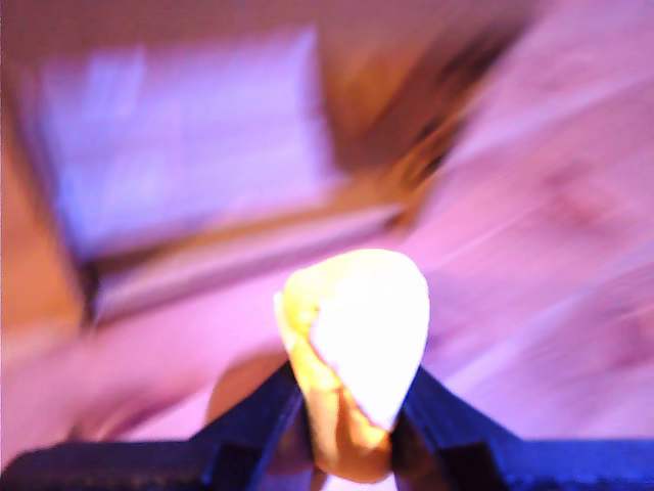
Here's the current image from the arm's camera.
Question: Estimate depth: the point at (268, 326). Don't use digits.
Answer: eight inches

Question: For this image, determine the depth of the point at (495, 146). Don't use digits.
Answer: twelve inches

Question: Assess if the point at (625, 449) is at a larger distance from the camera than the point at (529, 217). True or false?
Answer: false

Question: which is deeper the point at (558, 242) or the point at (577, 341)
Answer: the point at (558, 242)

Question: I'd like the distance from the camera to the point at (520, 268). Don't use digits.
Answer: ten inches

